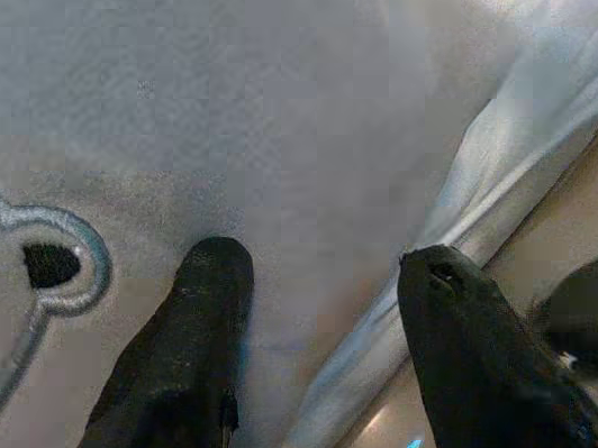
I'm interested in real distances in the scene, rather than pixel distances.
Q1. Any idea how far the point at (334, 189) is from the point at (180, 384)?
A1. ~7.5 cm

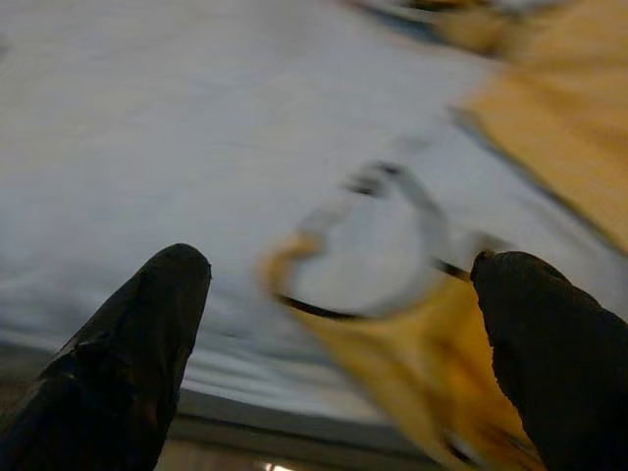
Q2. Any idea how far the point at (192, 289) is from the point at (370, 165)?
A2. ~19.8 cm

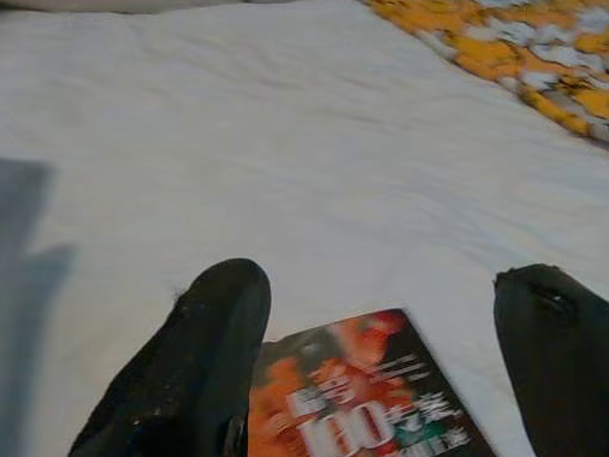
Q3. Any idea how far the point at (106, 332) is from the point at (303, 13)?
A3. ~77.9 cm

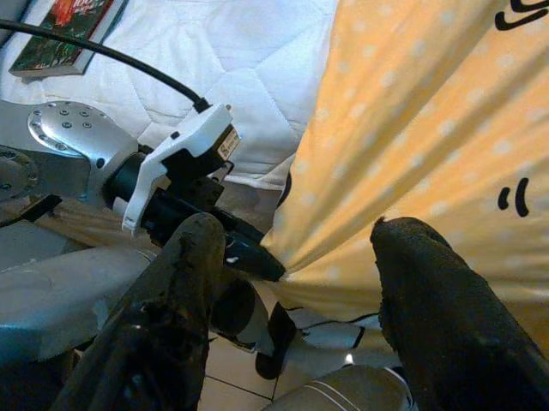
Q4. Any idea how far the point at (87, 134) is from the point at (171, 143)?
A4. ~7.3 cm

